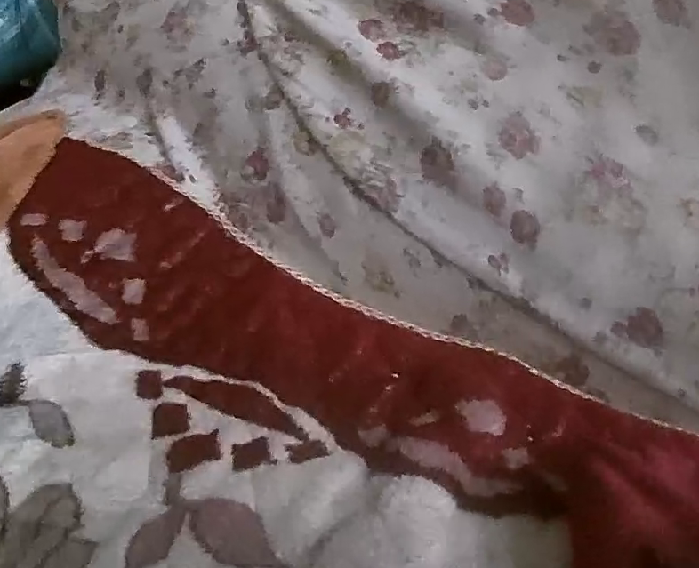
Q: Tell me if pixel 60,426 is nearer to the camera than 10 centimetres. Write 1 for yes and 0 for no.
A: 0
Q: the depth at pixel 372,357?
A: Approximately 32.9 centimetres
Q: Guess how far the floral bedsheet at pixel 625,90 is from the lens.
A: Approximately 31.6 centimetres
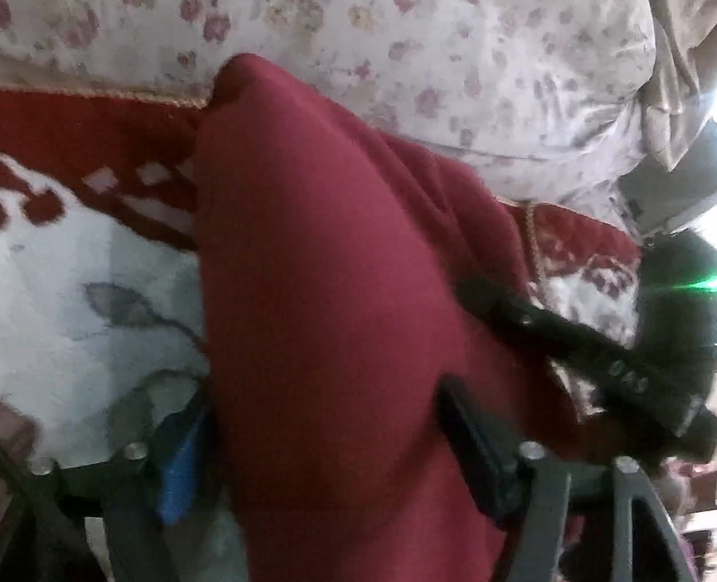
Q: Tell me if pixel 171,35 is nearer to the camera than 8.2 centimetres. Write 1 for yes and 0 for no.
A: 0
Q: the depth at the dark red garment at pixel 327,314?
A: Approximately 9.5 centimetres
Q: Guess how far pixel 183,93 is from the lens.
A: Approximately 20.0 centimetres
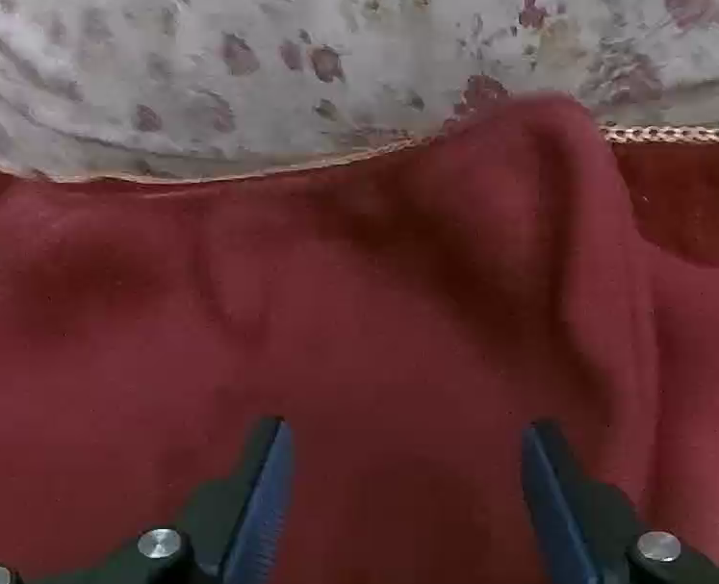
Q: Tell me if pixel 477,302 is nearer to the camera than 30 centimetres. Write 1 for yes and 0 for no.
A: 1
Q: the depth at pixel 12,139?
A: Approximately 52.9 centimetres
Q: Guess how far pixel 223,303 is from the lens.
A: Approximately 18.5 centimetres
